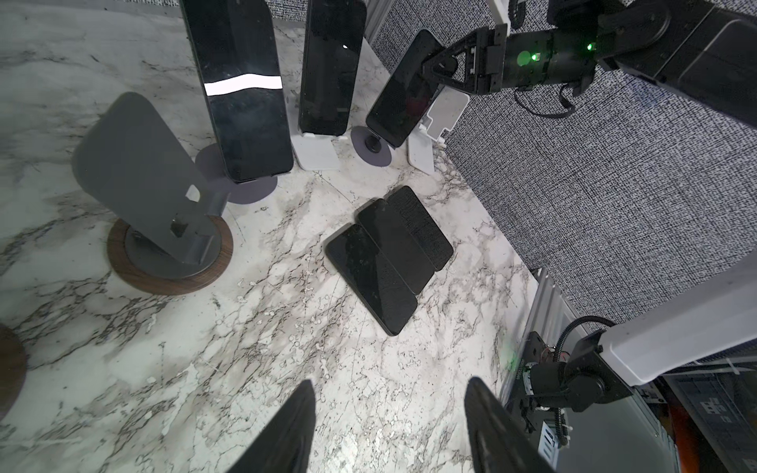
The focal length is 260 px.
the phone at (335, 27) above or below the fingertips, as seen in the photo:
Above
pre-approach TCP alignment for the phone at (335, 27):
Left: 5.7 centimetres, up: 15.8 centimetres
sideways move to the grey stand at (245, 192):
Left: 16.9 centimetres
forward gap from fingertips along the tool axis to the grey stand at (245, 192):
24.9 centimetres
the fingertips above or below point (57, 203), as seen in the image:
Below
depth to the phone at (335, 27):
29.9 centimetres
